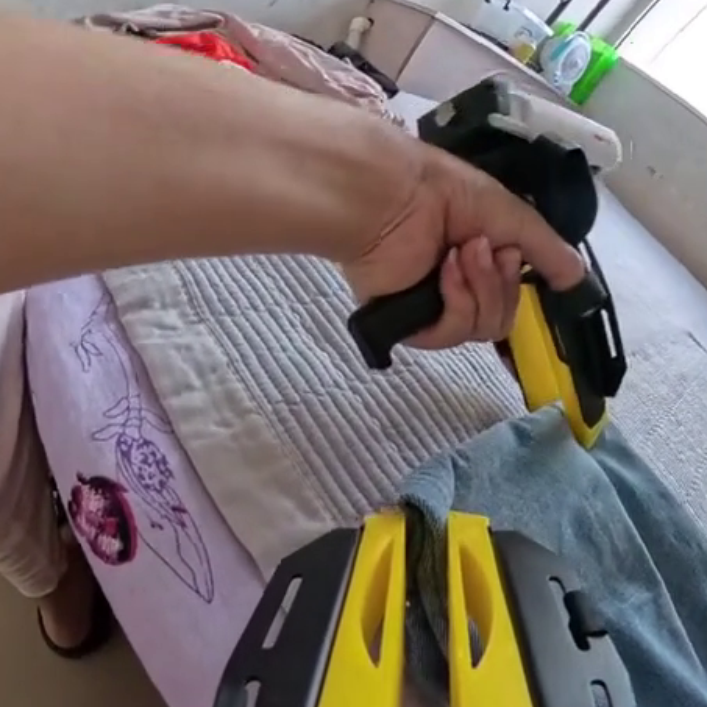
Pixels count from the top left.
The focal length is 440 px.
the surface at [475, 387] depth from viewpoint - 27 cm
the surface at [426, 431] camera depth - 23 cm
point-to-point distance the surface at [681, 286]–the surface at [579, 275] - 118 cm
